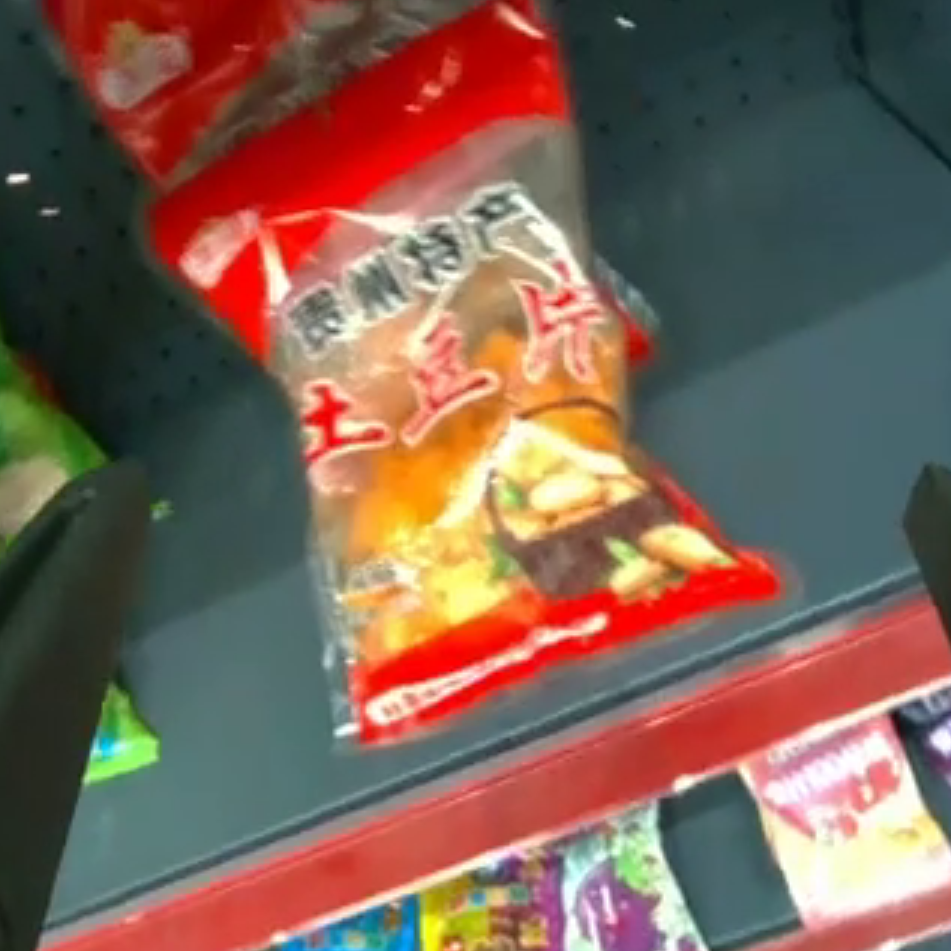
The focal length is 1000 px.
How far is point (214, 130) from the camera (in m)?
0.439
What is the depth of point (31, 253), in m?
0.516
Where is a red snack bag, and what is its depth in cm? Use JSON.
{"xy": [373, 238], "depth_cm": 39.3}
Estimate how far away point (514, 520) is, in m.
0.375
